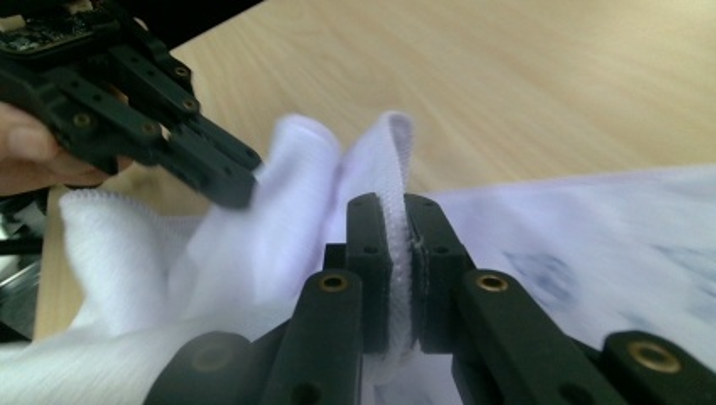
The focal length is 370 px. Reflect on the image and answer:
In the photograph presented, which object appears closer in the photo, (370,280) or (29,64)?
(370,280)

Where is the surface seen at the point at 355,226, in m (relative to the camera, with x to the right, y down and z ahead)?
(0.000, 0.006, 0.088)

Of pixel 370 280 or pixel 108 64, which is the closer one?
pixel 370 280

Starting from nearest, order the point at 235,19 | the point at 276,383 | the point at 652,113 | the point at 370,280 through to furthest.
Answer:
the point at 276,383 → the point at 370,280 → the point at 652,113 → the point at 235,19

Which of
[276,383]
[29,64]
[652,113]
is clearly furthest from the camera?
[652,113]

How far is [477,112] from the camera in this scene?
222 millimetres

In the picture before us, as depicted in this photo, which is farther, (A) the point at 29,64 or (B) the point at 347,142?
(B) the point at 347,142

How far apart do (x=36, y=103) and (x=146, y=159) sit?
0.142ft

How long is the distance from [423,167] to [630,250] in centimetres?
10.4

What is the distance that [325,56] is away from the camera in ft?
0.992

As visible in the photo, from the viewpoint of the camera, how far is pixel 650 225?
0.515ft

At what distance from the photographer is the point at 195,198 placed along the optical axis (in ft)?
0.805

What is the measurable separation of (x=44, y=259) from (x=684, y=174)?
0.373 metres

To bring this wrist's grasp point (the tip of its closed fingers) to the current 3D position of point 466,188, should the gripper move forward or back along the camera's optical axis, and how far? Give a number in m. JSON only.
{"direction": "forward", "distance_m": 0.081}

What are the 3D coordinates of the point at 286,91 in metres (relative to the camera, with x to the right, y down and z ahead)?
(-0.056, -0.086, 0.287)

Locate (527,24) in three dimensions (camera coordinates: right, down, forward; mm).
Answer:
(120, -125, 257)

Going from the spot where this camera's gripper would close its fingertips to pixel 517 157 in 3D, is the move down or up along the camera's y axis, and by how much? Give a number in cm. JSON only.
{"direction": "up", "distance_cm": 3.0}

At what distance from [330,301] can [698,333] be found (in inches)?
5.81

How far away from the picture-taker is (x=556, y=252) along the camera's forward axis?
0.161 meters

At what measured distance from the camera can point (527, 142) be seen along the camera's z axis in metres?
0.199

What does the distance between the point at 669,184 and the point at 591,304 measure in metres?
0.071

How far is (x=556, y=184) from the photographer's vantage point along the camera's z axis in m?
0.180

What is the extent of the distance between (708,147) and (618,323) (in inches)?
3.98

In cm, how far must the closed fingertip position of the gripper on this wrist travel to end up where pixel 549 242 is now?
9.4

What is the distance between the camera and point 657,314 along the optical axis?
13.8 centimetres

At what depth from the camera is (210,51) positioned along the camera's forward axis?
362mm

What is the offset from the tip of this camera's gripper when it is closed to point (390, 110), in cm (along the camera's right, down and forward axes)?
(1.3, -6.7, 13.1)
